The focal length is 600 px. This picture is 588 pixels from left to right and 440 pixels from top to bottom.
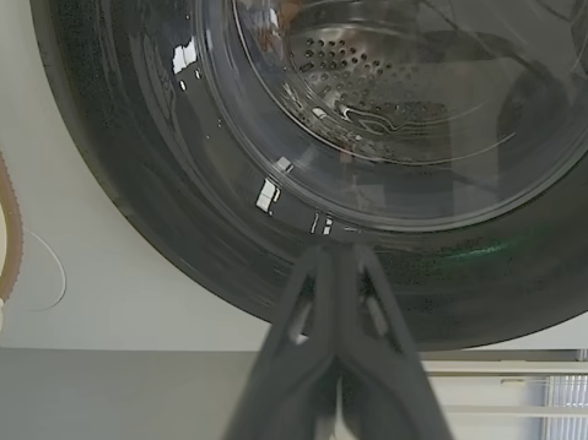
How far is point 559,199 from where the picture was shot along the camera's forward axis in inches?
15.30

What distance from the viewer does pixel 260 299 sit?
449mm

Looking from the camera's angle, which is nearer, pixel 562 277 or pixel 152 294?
pixel 562 277

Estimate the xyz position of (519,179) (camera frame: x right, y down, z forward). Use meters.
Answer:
(0.154, -0.027, 0.399)

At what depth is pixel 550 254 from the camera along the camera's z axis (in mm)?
400

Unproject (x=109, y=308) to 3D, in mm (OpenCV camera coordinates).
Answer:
(-162, 77, 556)

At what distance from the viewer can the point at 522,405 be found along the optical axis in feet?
5.716

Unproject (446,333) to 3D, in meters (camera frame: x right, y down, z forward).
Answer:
(0.109, 0.083, 0.436)

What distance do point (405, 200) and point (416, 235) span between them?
2.9cm

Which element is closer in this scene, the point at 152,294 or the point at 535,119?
the point at 535,119

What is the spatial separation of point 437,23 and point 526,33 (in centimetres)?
5.8

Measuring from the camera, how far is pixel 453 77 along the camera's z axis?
1.293 feet

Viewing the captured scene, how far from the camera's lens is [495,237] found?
1.346ft

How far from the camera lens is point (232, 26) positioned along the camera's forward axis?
40.6 centimetres

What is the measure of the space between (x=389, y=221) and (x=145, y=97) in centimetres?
18.7

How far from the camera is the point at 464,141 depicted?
1.342ft

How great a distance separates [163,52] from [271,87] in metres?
0.083

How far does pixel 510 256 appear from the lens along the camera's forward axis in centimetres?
41.0

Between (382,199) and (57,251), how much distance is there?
28.2 centimetres

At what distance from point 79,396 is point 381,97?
586 mm
